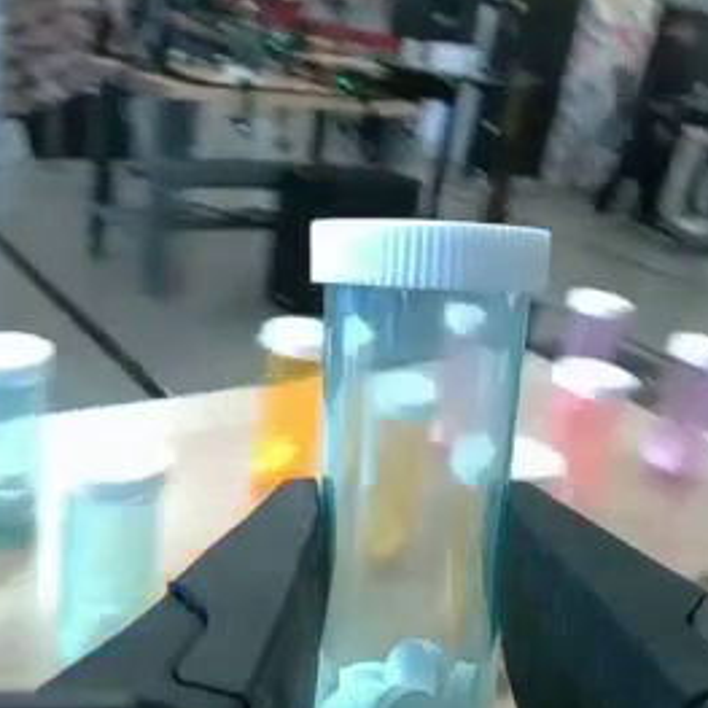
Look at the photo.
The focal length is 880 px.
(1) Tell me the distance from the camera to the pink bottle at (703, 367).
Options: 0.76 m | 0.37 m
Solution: 0.37 m
